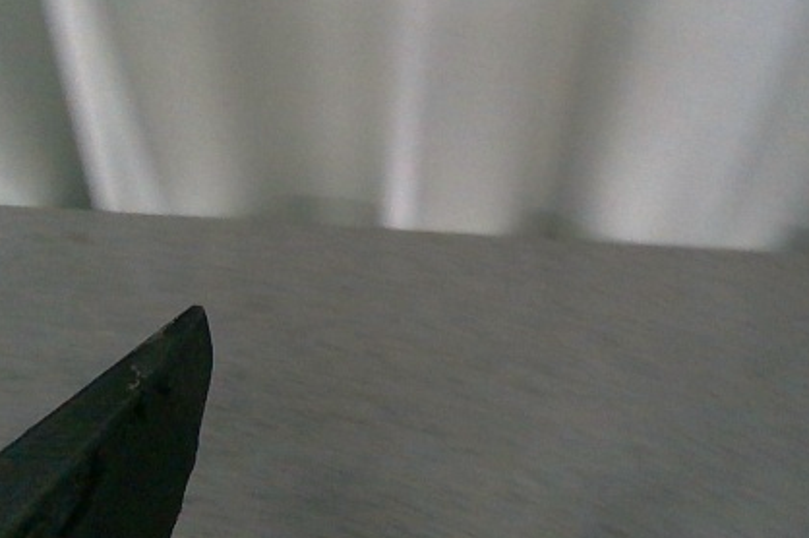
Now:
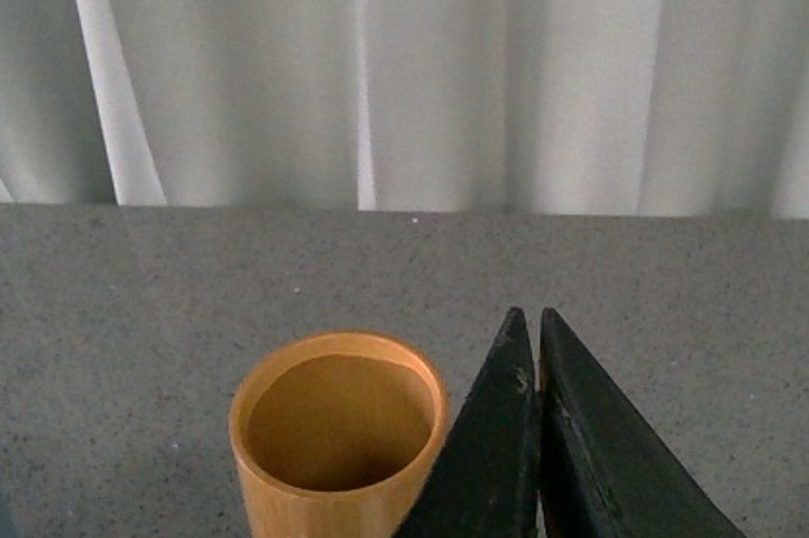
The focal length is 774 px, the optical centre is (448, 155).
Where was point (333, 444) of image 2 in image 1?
out of view
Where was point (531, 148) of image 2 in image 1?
[596, 168]
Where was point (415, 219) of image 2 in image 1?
[456, 242]
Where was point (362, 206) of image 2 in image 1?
[390, 223]
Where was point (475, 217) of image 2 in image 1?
[525, 245]
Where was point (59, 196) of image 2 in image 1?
[26, 198]
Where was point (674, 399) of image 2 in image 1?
[775, 515]
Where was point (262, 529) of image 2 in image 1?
out of view
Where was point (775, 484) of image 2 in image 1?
out of view
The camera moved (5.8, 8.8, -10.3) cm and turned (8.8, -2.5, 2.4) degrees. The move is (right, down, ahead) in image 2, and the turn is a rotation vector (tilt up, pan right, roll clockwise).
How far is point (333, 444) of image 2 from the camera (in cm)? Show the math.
Match in image 1: out of view, so can't triangulate
Depth by eye ≈ 33.7 cm
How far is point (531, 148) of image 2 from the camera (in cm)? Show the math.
Match in image 1: (596, 168)
Lens distortion: small
Without the rotation = (596, 168) rotated by (-8.8, 2.5, -2.4) degrees = (637, 282)
Shift in y = 282 - 148 = 134 px
Pixels from centre = 282 - 155 = 127 px
Depth = (focal length × move down - pixels from centre × move ahead) / shift = (774 × 8.8 - 127 × (-10.3)) / 134 = (6811.2 - (-1308.1)) / 134 = 8119.3 / 134 = 60.6 cm
